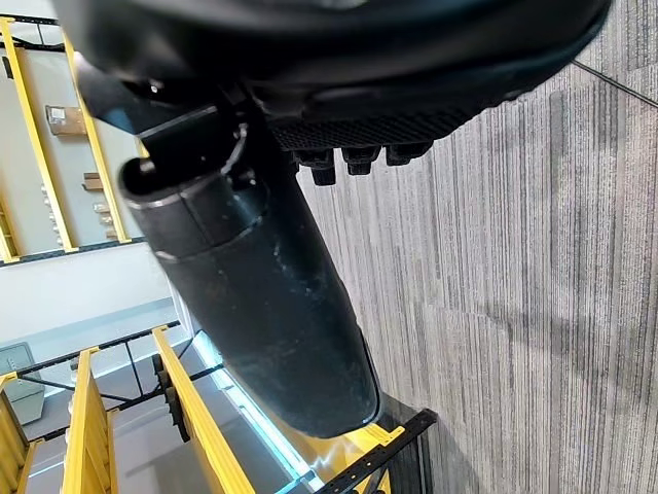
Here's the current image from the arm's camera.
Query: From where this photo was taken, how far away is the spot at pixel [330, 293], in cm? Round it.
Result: 8 cm
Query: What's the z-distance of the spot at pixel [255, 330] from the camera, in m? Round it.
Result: 0.07 m
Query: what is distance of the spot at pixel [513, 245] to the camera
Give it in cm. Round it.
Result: 68 cm
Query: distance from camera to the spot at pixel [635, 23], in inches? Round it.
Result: 17 in
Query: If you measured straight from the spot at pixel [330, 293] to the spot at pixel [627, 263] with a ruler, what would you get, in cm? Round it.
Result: 68 cm
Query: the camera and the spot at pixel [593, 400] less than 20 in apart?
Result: Nope
